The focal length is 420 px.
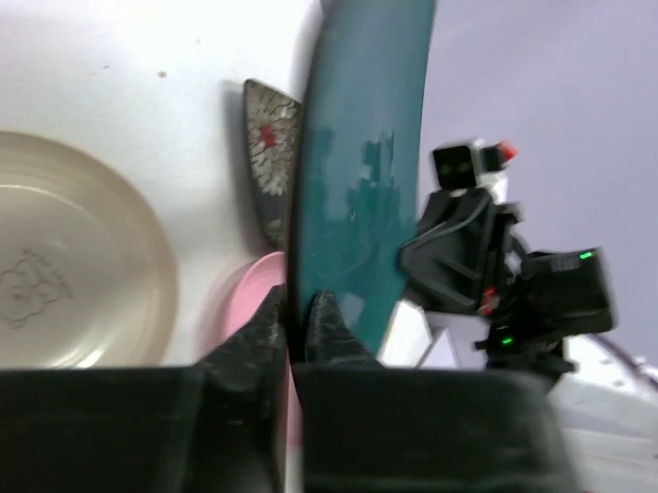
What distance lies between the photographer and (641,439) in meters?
0.415

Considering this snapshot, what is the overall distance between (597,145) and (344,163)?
2.023 feet

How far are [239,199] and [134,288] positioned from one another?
0.155m

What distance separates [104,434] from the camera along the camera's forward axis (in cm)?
3.1

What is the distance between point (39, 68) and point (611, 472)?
0.638m

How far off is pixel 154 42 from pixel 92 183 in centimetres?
17.4

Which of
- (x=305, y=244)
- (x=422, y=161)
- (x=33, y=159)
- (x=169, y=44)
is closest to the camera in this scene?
(x=305, y=244)

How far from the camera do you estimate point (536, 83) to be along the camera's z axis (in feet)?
2.060

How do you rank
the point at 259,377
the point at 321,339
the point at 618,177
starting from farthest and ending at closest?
1. the point at 618,177
2. the point at 321,339
3. the point at 259,377

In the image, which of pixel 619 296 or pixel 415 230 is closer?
pixel 415 230

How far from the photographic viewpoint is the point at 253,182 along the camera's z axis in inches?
17.68

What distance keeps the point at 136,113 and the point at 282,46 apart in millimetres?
284

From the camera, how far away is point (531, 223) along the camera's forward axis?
0.688 m

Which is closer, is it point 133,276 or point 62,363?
point 62,363

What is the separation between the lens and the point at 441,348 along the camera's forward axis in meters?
0.794

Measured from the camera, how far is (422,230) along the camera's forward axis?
1.044ft

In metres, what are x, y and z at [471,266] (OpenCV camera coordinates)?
(0.105, 0.015, 0.310)

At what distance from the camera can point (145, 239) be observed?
33.5cm

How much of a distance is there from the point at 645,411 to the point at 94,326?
47.2cm

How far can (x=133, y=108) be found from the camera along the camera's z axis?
0.357m

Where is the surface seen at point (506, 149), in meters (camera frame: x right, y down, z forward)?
(0.156, -0.085, 0.370)

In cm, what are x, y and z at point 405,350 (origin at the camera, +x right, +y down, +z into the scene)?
(12.6, 17.1, 68.2)

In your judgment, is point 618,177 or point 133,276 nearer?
point 133,276
